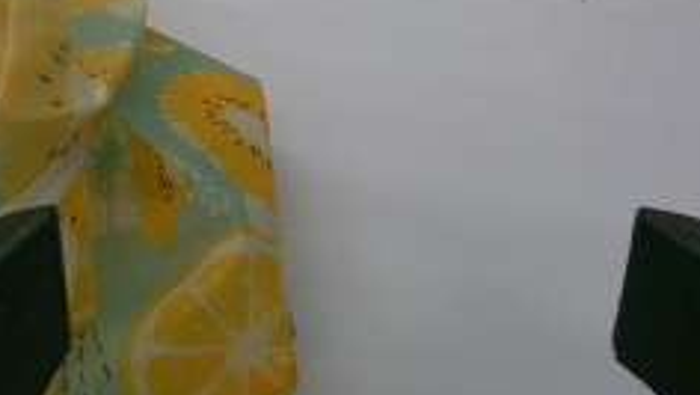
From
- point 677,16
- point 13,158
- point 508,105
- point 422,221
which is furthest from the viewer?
point 677,16

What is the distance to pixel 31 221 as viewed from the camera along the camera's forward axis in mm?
84

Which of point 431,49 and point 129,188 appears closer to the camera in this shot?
point 129,188

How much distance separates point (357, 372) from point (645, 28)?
0.195 metres

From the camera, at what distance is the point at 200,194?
0.135m

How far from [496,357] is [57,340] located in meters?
0.119

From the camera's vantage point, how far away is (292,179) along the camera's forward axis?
8.04 inches

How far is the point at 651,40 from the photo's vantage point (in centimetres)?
26.7

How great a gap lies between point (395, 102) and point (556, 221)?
0.221 ft

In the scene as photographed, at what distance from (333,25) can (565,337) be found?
14.6 cm

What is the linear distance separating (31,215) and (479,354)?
12.1 centimetres

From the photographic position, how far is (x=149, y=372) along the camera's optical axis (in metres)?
0.124

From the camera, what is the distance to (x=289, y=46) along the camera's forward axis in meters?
0.246

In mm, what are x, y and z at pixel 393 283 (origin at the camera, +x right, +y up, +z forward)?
(12, -24, 184)

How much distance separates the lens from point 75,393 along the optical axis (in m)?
0.119

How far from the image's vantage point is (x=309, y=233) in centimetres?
19.2

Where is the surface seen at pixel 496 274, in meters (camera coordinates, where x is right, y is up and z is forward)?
(0.041, -0.022, 0.189)

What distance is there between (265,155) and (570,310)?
0.095 m

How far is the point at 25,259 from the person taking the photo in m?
0.076

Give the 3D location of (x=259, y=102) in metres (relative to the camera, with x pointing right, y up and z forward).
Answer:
(-0.025, 0.026, 0.174)

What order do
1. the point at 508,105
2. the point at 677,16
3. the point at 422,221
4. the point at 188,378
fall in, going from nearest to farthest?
the point at 188,378 < the point at 422,221 < the point at 508,105 < the point at 677,16

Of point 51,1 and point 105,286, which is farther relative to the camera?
point 105,286
